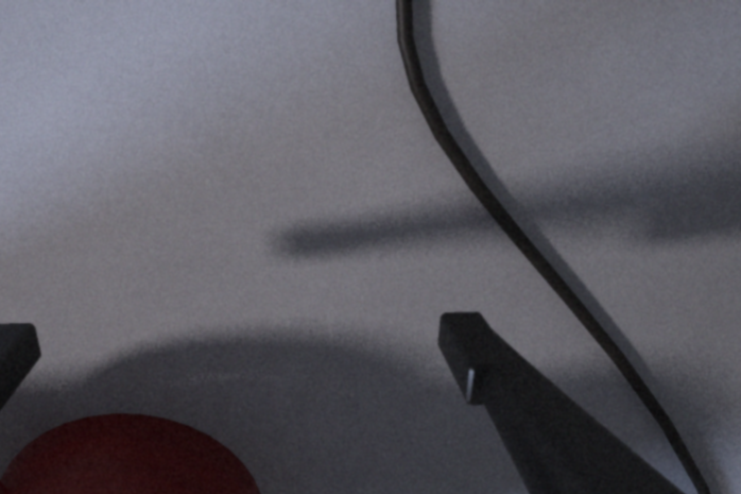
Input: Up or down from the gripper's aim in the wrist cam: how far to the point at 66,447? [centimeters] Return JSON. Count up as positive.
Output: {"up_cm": -4.8}
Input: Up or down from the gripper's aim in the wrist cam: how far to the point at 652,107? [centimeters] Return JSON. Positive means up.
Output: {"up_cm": 4.0}
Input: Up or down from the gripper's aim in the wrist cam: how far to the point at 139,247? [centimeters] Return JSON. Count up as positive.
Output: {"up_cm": 0.6}
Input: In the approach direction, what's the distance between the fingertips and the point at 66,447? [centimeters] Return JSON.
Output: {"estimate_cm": 2.3}
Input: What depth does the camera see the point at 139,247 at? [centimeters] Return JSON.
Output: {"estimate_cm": 14.2}
